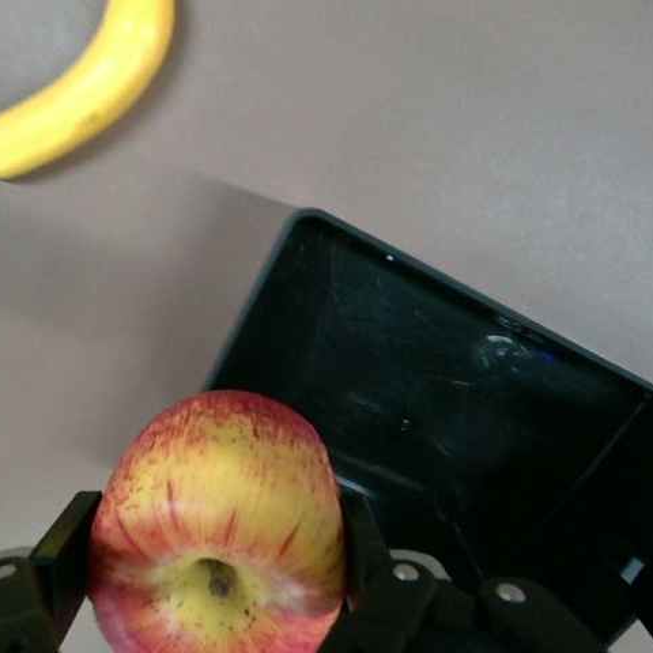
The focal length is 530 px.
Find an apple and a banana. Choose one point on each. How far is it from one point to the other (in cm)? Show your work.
Apple: pixel (216, 550), depth ≈ 12.4 cm
Banana: pixel (72, 109), depth ≈ 32.0 cm
Offset across the image ≈ 21.3 cm
Depth offset = 32.0 - 12.4 = 19.6 cm
Distance = √(offset across the image² + depth offset²) = √(21.3² + 19.6²) = 28.9 cm
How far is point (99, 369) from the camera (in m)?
0.416
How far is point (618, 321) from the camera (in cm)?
37.9
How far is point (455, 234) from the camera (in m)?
0.367
